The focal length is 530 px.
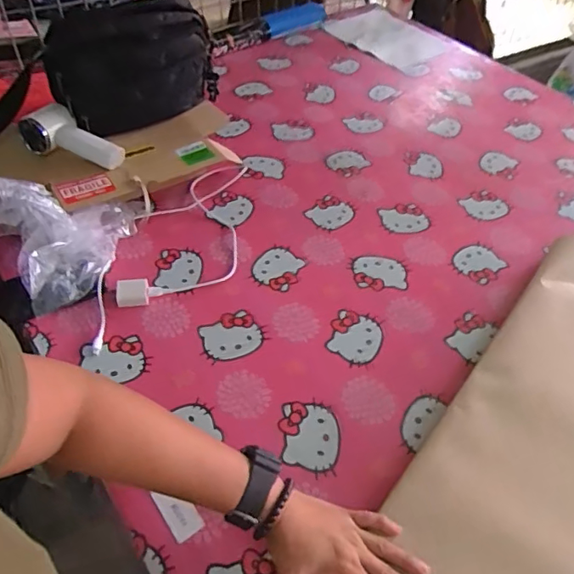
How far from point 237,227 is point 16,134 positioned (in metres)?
0.370

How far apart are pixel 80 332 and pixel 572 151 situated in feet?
3.199

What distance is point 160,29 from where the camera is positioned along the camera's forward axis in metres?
0.836

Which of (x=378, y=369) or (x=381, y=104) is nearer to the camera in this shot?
(x=378, y=369)

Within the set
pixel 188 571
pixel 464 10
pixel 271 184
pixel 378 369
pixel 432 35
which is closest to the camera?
pixel 188 571

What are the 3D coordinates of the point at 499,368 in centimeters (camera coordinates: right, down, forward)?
(25.7, 9.9, 64.4)

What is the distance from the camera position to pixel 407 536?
513 mm

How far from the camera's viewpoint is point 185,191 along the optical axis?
0.920 m

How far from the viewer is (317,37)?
1.365 m

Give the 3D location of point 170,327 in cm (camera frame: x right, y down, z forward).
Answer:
(-15.7, 5.4, 71.8)

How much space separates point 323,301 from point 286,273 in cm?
7.5

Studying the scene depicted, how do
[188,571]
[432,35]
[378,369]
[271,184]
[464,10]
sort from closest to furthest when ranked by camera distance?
[188,571]
[378,369]
[271,184]
[432,35]
[464,10]

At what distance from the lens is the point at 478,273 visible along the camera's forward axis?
81.5 cm

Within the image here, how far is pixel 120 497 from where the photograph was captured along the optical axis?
55.3 cm

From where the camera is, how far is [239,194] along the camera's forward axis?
2.995 feet

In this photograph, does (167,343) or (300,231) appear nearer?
(167,343)

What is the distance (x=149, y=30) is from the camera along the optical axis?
0.829 m

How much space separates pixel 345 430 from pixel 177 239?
0.397 m

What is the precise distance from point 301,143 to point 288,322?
454 mm

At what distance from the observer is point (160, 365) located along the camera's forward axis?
2.226ft

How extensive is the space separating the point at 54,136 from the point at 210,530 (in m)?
0.627

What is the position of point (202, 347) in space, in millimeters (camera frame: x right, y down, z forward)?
(-110, 79, 698)

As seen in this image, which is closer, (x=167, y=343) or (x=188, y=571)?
(x=188, y=571)
